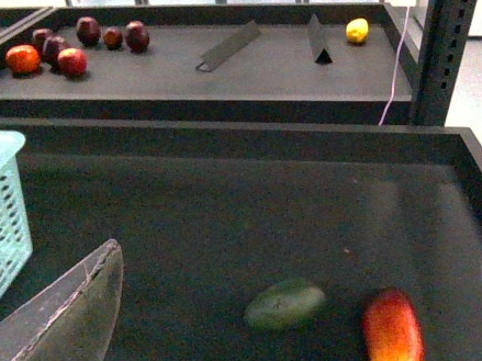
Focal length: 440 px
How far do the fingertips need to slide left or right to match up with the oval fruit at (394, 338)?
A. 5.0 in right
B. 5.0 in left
A. 5.0 in right
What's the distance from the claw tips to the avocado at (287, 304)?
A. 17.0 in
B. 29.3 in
A. 17.0 in
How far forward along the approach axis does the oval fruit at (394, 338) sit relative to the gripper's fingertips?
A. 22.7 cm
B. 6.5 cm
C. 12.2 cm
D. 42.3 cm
A. 22.7 cm
